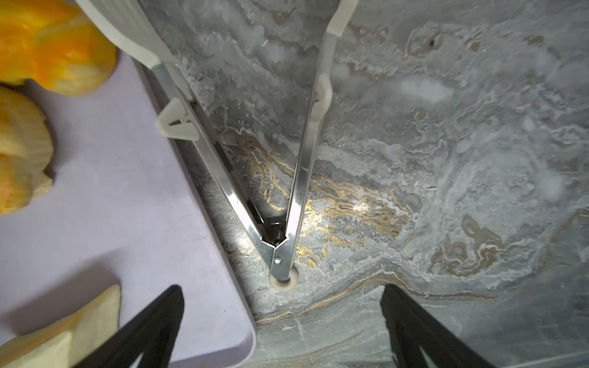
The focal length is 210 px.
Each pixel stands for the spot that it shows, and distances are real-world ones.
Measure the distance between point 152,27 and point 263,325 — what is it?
0.223 metres

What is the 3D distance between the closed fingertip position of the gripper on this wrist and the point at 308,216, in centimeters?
6.6

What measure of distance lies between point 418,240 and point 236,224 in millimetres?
140

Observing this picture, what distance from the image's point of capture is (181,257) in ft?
0.539

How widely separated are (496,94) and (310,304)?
191 mm

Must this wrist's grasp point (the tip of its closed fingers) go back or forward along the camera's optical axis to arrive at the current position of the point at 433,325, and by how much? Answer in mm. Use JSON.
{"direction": "back", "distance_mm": 26}

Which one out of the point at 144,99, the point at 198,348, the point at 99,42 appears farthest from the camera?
the point at 144,99

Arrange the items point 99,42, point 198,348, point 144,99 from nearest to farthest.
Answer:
1. point 198,348
2. point 99,42
3. point 144,99

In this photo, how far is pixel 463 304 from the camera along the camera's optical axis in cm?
17.1

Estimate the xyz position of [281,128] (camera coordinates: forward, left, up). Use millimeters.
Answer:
(138, 3, 32)

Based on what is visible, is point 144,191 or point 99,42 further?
point 144,191

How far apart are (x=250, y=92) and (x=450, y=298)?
0.217 metres

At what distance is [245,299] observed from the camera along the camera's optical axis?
0.176 m

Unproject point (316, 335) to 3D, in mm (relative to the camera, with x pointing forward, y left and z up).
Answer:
(185, -28, -130)

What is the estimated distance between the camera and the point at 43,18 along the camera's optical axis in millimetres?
102

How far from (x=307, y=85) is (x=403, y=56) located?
0.060 metres

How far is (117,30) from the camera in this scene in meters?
0.091

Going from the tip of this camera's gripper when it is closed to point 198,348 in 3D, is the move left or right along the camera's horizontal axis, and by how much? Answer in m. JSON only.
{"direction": "left", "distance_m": 0.041}

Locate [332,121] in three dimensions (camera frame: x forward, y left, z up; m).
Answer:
(0.135, -0.031, 0.036)

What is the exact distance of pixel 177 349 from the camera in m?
0.073

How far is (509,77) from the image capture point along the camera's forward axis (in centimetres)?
12.5

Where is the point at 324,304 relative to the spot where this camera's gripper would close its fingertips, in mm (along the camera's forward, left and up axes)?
(81, -28, -47)

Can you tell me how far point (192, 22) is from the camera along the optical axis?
0.123 metres

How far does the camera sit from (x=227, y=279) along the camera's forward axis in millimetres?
168

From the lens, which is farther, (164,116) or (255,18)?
(255,18)

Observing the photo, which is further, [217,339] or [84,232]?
[217,339]

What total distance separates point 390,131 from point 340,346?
0.180 m
